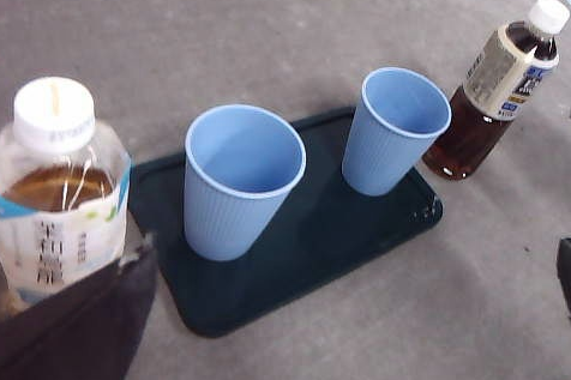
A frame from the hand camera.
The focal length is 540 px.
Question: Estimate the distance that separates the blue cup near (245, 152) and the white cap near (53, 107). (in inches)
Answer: 7.9 inches

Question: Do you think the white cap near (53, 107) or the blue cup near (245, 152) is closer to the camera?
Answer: The white cap

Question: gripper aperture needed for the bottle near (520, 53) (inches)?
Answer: 2.3 inches

